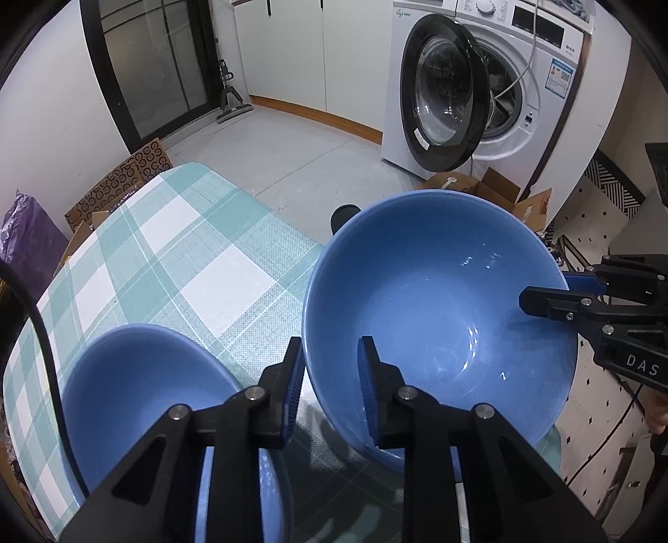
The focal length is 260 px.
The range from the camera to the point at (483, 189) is 76.9cm.
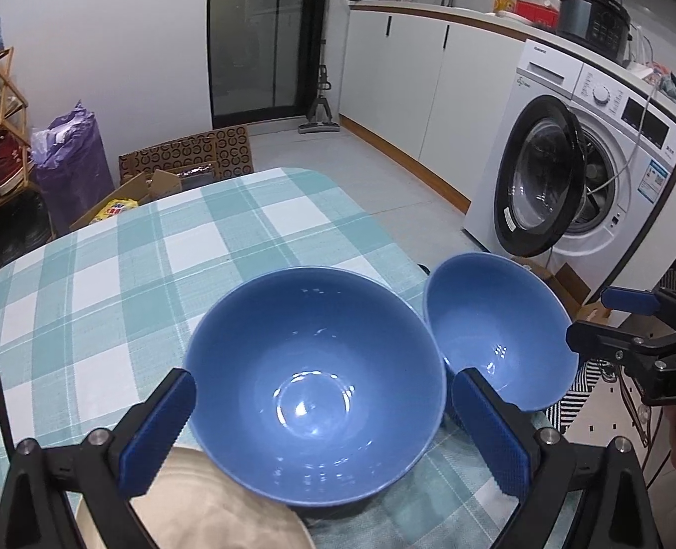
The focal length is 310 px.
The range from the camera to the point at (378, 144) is 166.7cm.
